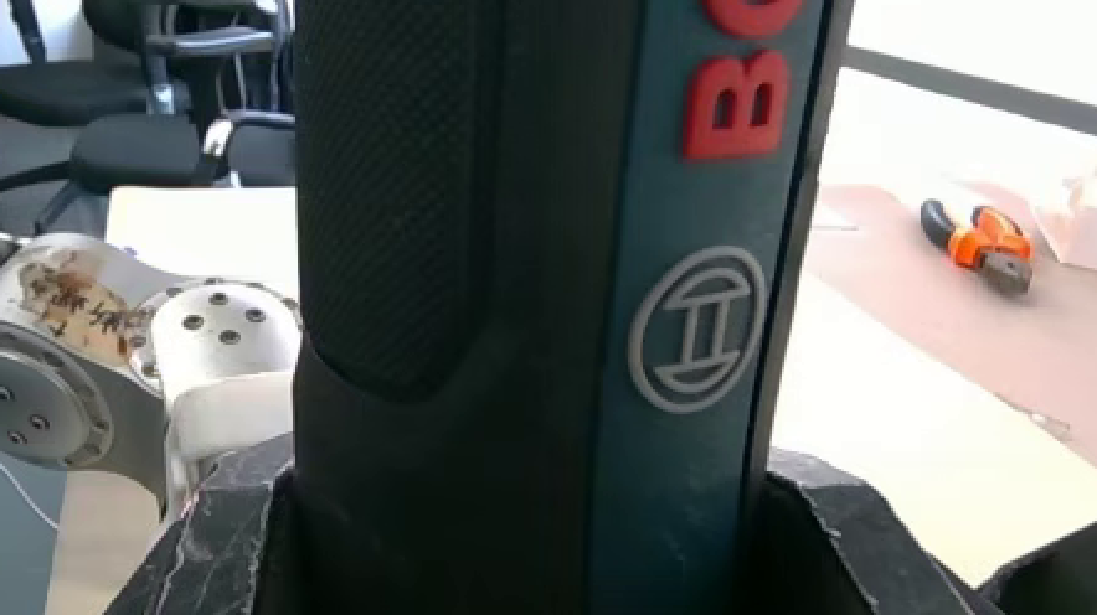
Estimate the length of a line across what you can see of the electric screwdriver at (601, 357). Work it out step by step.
True span ≈ 3.3 cm
Opposite edges: (301, 357), (778, 357)
Span in pixels = 778 − 301 = 477 px
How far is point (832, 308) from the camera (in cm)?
52.0
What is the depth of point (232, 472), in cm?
8.3
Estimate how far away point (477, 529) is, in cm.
6.5
